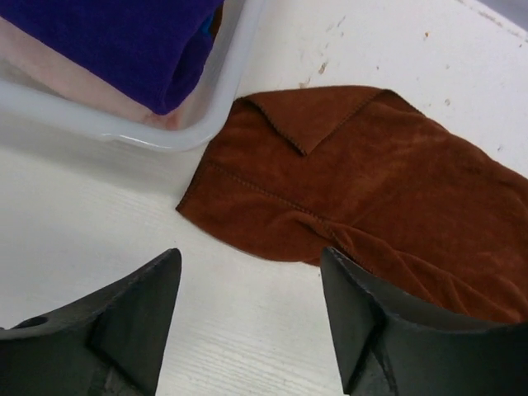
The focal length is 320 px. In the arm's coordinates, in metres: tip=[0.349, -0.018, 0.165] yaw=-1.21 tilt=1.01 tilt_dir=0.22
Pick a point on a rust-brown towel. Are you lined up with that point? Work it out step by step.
Rust-brown towel: pixel (371, 214)
Spot straight below the gripper: (221, 251)
Error right in the image ≈ 0.152 m
Error up in the image ≈ 0.039 m
Image right, in the arm's axes = (cos(yaw), sin(yaw)) = (cos(-1.21), sin(-1.21)) = (0.353, -0.936)
Image up, in the arm's axes = (-sin(yaw), cos(yaw)) = (0.936, 0.353)
Move = error right × image right + error up × image up = 0.152 × (0.353, -0.936) + 0.039 × (0.936, 0.353) = (0.090, -0.129) m
Target = tip + move = (0.349, -0.018) + (0.090, -0.129) = (0.439, -0.147) m
Distance to move = √(0.090² + (-0.129)²) = 0.157 m
Lined up (within 0.02 m)? 0.157 ≥ 0.02, so no
